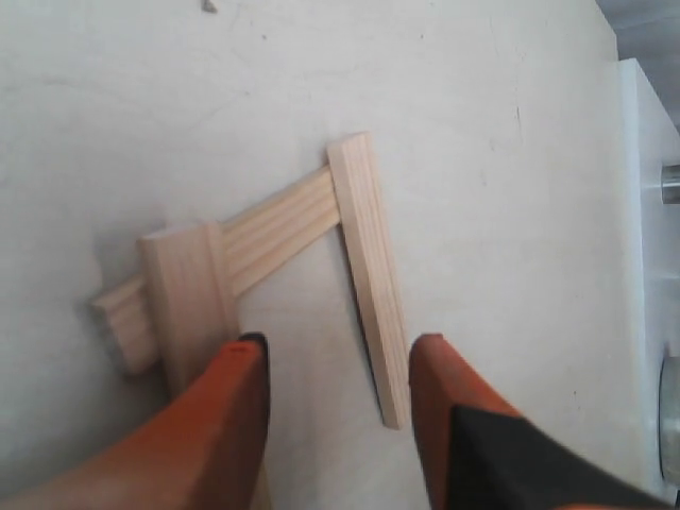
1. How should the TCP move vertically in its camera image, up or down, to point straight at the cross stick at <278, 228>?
Up
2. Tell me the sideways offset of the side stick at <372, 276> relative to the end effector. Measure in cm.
Right: 1.1 centimeters
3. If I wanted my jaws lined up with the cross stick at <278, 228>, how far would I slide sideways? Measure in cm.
Left: 1.9 centimeters
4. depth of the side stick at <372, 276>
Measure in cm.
18.7 centimeters
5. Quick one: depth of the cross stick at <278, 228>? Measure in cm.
15.7 centimeters
